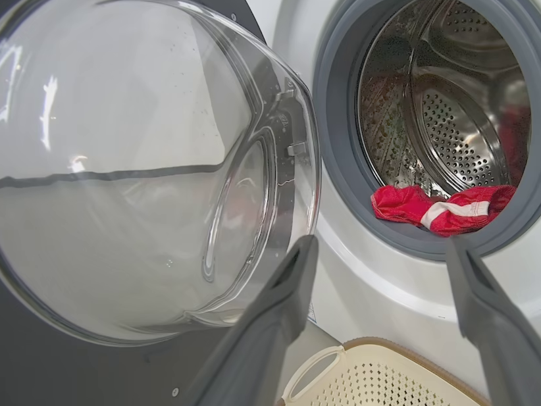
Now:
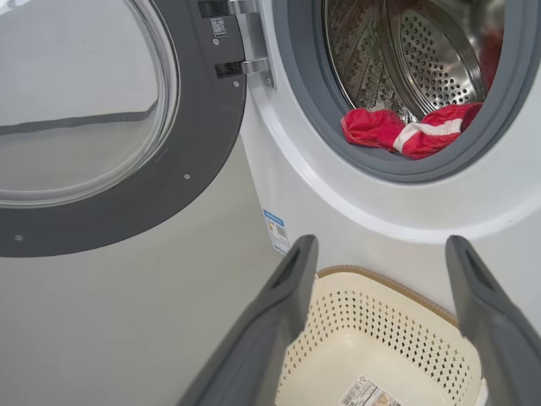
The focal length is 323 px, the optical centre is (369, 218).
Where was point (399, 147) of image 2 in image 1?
[427, 224]
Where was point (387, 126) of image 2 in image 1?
[414, 202]
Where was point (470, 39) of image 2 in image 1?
[490, 115]
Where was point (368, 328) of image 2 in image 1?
[392, 403]
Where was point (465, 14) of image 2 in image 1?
[484, 93]
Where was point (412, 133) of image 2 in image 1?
[439, 211]
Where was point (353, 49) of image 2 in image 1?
[379, 124]
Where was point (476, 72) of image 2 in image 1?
[495, 144]
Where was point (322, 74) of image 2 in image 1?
[354, 154]
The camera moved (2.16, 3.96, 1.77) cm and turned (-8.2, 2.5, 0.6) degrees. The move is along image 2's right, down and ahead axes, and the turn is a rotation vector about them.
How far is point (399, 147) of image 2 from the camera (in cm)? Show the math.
Same point in image 1: (427, 224)
Lens distortion: small
With the camera's turn undone = (427, 224) rotated by (8.2, -2.5, -0.6) degrees = (413, 177)
Parallax in y = 177 - 147 = 30 px
Pixels from centre = 177 - 218 = -41 px
Depth = (focal length · move down - pixels from centre · move ahead) / parallax = (323 · 3.96 - (-41) · 1.77) / 30 = (1279.08 - (-72.57)) / 30 = 1351.65 / 30 = 45.1 cm
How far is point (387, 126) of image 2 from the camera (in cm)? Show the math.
Same point in image 1: (414, 202)
Lens distortion: small
With the camera's turn undone = (414, 202) rotated by (8.2, -2.5, -0.6) degrees = (400, 155)
Parallax in y = 155 - 126 = 29 px
Pixels from centre = 155 - 218 = -63 px
Depth = (focal length · move down - pixels from centre · move ahead) / parallax = (323 · 3.96 - (-63) · 1.77) / 29 = (1279.08 - (-111.51)) / 29 = 1390.59 / 29 = 48.0 cm
